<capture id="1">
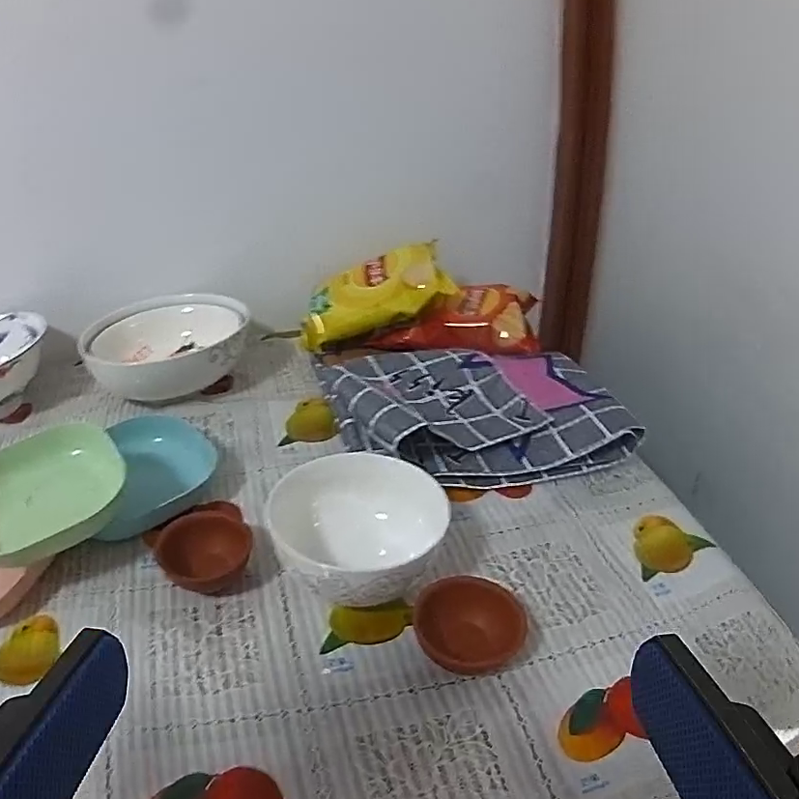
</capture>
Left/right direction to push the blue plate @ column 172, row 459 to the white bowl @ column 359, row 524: right.
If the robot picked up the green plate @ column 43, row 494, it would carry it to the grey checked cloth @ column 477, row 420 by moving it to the right in the frame.
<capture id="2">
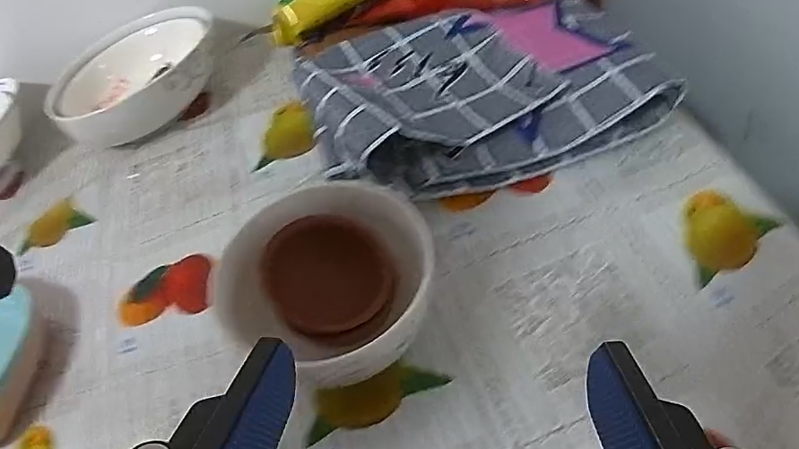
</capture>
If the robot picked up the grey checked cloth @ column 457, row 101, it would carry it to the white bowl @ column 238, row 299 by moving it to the left in the frame.
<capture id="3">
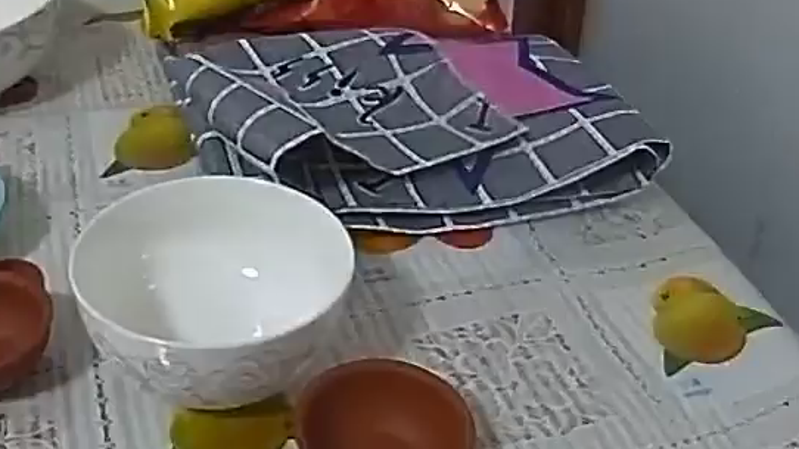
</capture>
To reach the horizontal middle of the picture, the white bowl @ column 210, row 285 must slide right.
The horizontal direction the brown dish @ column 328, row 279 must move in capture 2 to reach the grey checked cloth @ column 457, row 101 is right.
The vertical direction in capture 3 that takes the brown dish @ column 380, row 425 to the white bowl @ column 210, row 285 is up.
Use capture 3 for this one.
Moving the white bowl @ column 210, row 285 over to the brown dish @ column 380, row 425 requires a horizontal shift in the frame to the right.
